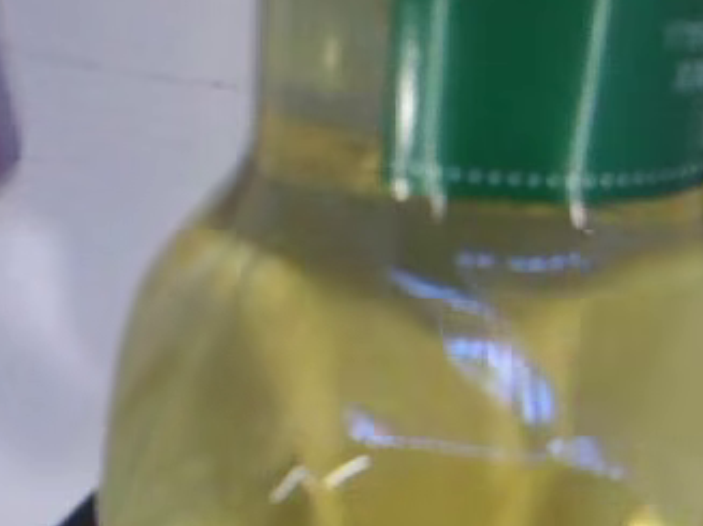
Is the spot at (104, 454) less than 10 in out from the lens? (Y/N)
Y.
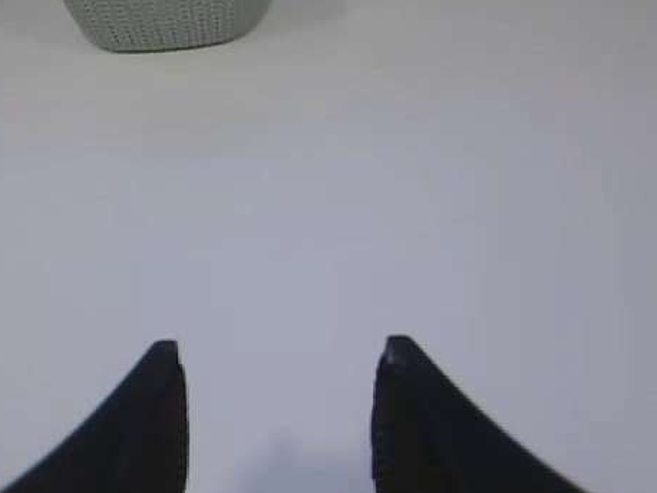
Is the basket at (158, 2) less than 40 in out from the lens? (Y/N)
Y.
